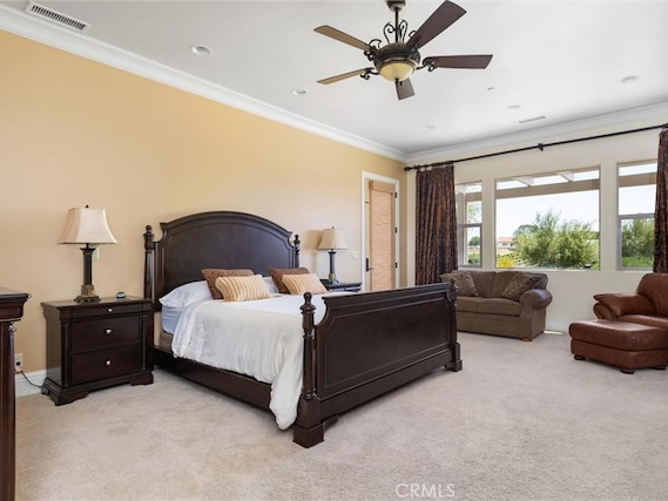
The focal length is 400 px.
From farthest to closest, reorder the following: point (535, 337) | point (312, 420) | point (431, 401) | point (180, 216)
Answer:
point (535, 337) → point (180, 216) → point (431, 401) → point (312, 420)

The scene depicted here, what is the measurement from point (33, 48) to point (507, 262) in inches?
252

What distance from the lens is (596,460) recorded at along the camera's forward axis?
217cm

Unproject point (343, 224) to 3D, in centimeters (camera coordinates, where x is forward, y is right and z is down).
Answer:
(623, 15, -40)

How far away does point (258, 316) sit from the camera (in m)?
2.91

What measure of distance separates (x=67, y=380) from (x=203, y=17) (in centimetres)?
299

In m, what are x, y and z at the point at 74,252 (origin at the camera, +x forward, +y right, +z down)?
(3.50, -2.25, 0.02)

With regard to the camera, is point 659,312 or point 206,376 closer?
point 206,376

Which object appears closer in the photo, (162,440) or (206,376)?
(162,440)

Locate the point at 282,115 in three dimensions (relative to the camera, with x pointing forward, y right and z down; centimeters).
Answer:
(520, -67, -176)

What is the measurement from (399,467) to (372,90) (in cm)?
379

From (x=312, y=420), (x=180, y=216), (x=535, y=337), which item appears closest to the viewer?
(x=312, y=420)

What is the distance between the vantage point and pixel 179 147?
4.20 meters

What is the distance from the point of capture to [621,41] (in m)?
3.43

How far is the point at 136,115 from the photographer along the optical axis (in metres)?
3.89

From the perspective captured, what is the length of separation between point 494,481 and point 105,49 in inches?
174

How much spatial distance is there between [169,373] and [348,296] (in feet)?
7.00

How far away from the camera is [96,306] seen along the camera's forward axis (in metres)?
3.21

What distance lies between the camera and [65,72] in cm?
345

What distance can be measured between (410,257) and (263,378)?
17.0 ft

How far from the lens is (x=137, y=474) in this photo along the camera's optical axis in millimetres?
2063

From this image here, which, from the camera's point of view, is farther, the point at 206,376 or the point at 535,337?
the point at 535,337

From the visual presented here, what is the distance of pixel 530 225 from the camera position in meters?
6.20
